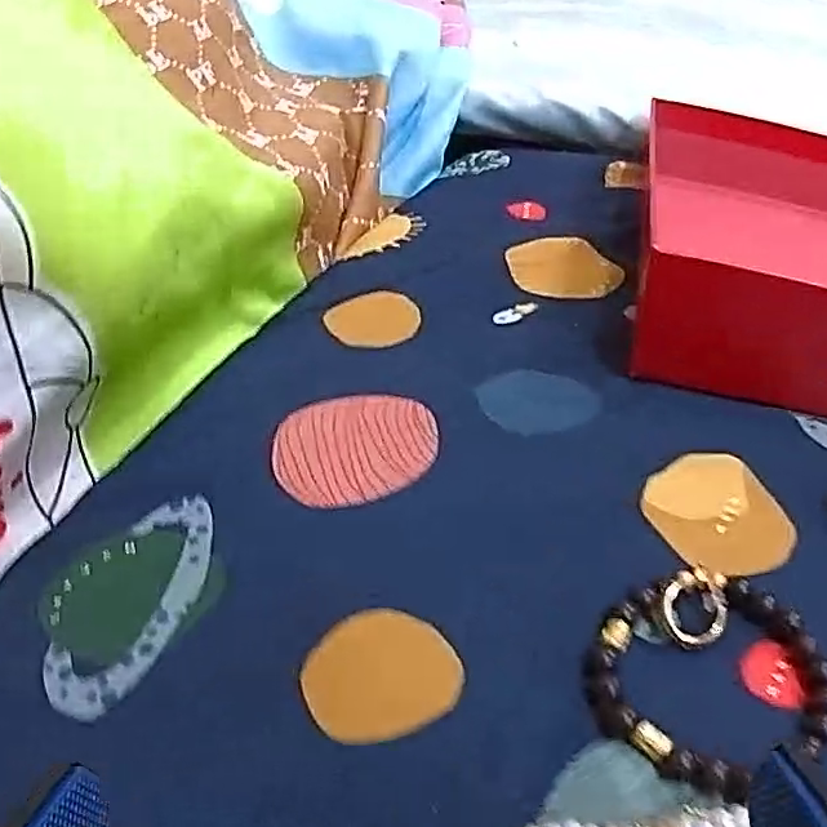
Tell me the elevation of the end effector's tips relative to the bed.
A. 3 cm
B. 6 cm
A
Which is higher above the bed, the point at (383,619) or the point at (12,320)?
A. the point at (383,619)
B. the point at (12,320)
B
